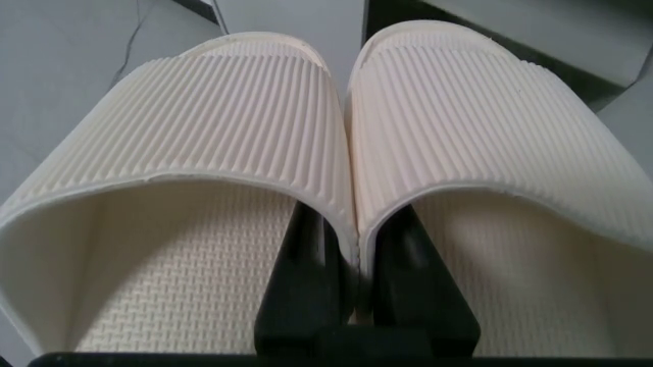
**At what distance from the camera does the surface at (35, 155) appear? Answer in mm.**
1055 millimeters or so.

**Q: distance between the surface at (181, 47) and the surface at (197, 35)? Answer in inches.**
About 6.0 inches apart.

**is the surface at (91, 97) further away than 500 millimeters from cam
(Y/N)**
Y.

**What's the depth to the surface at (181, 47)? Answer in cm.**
Looks like 108.1 centimeters.

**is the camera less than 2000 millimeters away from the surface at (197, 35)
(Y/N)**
Y.

